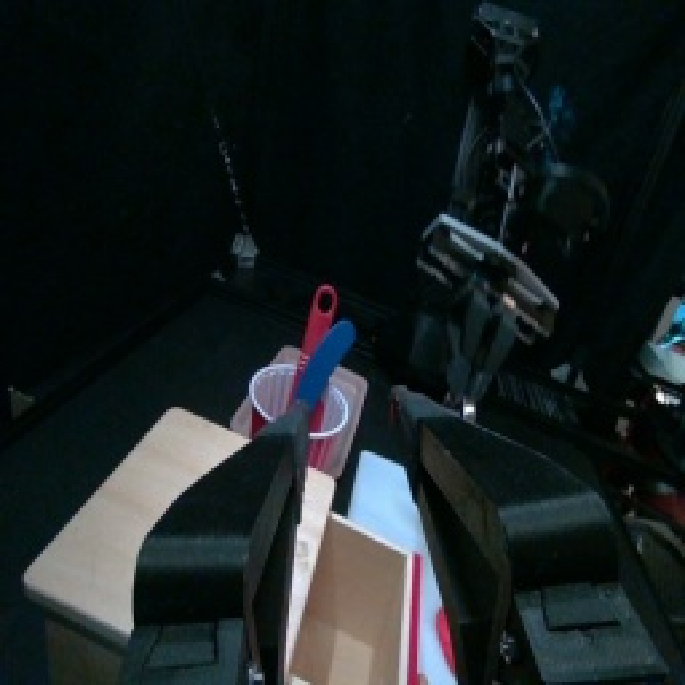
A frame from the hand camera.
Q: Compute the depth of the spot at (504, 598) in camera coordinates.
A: The camera is 7.4 cm from the spot at (504, 598).
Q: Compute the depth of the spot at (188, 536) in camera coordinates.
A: The camera is 7.3 cm from the spot at (188, 536).
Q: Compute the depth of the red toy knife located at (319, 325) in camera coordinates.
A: The camera is 44.6 cm from the red toy knife located at (319, 325).
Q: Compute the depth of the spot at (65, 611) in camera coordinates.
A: The camera is 22.8 cm from the spot at (65, 611).
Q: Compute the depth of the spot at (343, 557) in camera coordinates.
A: The camera is 34.6 cm from the spot at (343, 557).
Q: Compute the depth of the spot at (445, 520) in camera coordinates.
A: The camera is 11.5 cm from the spot at (445, 520).
